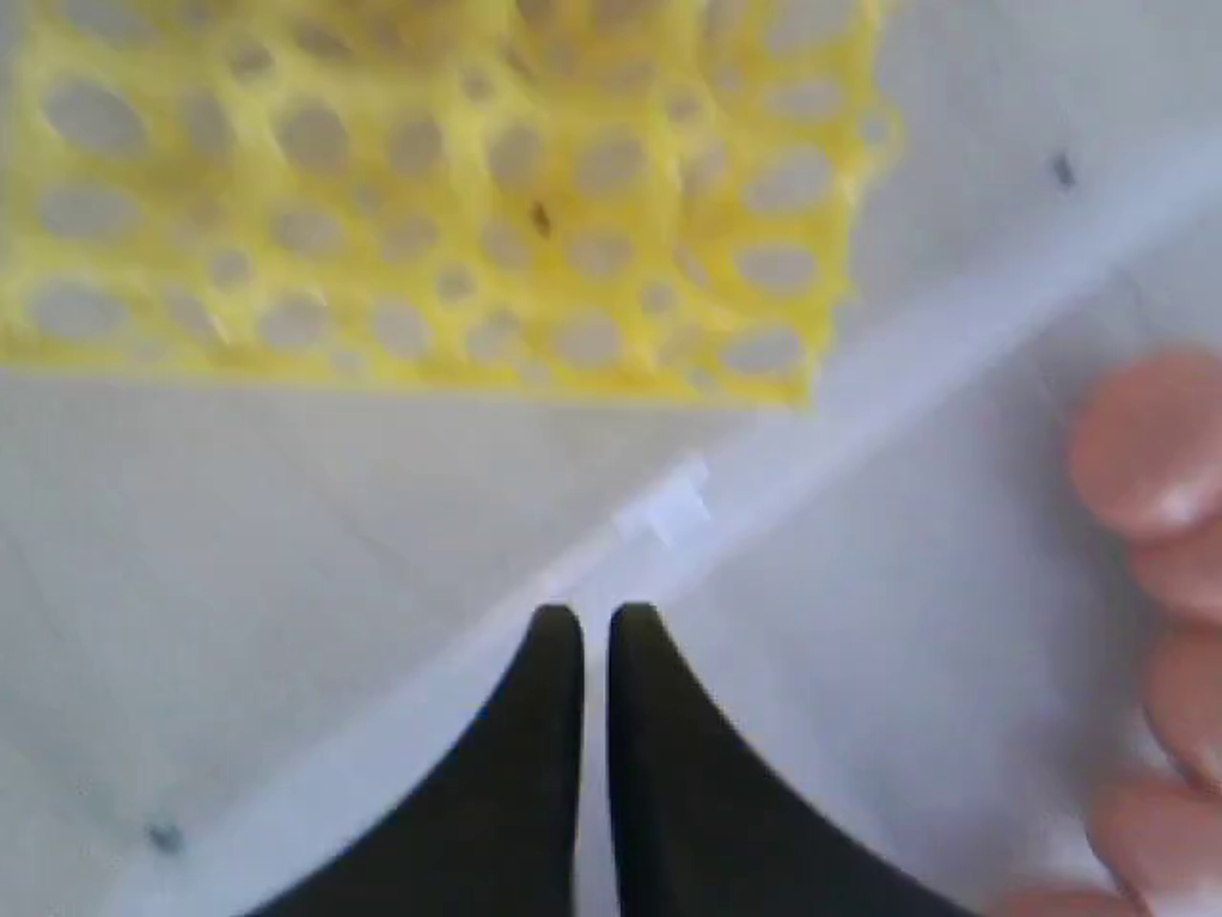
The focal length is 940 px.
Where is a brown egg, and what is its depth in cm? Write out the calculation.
Position in the image: (1148, 440)
Opposite edges: (1145, 360), (1145, 539)
Size in pixels = 539 − 360 = 179 px
Real size ≈ 5.2 cm
Distance from the camera = focal length × real size / size in pixels = 940 × 5.2 / 179 = 27.3 cm
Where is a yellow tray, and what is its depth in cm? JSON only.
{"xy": [562, 256], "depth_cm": 23.7}
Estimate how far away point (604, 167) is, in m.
0.24
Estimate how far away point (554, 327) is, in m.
0.24
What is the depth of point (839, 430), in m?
0.28
